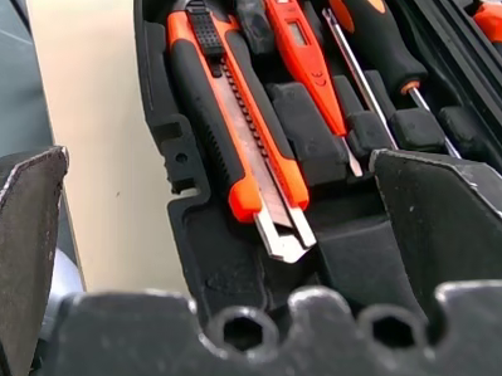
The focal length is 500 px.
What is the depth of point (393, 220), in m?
0.10
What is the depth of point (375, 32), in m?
0.24
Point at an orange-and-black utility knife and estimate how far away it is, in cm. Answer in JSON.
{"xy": [220, 91], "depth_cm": 22.5}
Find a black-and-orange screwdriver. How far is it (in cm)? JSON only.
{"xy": [362, 13], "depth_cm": 24.7}
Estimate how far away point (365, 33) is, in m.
0.24
